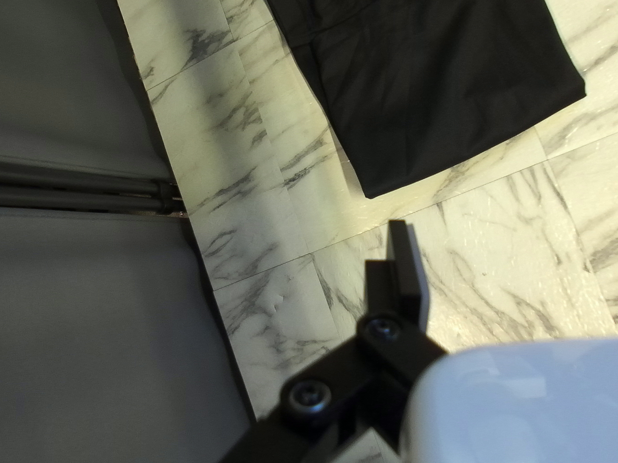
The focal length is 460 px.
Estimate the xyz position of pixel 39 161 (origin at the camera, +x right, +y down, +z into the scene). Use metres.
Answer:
(-0.287, -0.074, 0.525)

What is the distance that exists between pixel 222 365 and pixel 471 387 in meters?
0.616

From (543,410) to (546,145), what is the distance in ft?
1.679

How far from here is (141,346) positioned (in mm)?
540

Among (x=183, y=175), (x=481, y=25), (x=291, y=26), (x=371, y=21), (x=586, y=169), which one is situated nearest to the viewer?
(x=586, y=169)

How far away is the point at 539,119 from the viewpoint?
49.2 cm

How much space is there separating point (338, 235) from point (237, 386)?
25.8 centimetres

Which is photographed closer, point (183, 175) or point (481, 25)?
point (481, 25)

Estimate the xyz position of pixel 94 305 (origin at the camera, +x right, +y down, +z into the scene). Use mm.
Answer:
(-226, 78, 510)

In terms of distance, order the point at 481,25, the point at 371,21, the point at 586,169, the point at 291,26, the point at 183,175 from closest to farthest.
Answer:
the point at 586,169 < the point at 481,25 < the point at 371,21 < the point at 291,26 < the point at 183,175

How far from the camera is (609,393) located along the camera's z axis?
0.064 m

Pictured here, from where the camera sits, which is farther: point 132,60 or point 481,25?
point 132,60

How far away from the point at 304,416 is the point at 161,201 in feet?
2.024

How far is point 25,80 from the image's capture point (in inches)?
22.03

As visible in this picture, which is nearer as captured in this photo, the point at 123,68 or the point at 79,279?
the point at 79,279

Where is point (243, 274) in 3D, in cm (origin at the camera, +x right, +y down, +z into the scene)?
(-8.8, 5.9, 64.6)

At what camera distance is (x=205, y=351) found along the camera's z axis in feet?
2.058

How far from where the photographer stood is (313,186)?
60.8cm

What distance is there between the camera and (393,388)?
9.4 centimetres

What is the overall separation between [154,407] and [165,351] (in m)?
0.067

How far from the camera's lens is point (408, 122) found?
54.7 cm

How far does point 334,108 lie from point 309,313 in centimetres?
26.5

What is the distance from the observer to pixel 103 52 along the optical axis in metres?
0.696
